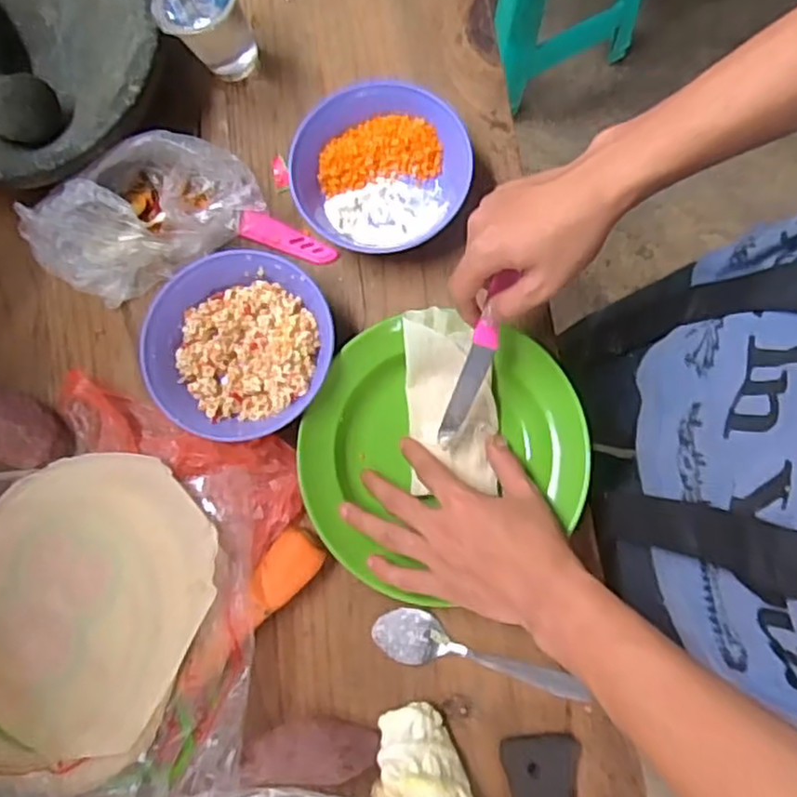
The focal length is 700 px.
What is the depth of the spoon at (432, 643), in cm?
51.3
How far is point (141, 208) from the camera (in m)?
0.552
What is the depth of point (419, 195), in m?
0.574
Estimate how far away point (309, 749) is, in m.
0.478
